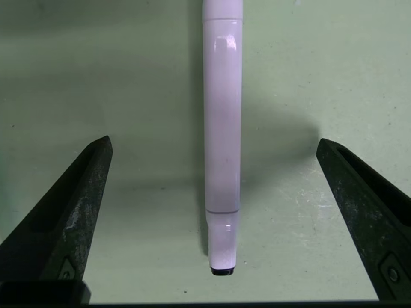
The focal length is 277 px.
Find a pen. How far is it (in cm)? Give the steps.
Location: (222, 141)
Endpoints: (204, 137), (240, 137)
Size in the image = 240 - 204 = 36 px
Physical size ≈ 1.5 cm
Depth = focal length × physical size / size in the image = 277 × 1.5 / 36 = 11.5 cm
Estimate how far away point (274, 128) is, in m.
0.13
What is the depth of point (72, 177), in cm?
9.3
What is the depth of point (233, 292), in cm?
15.6
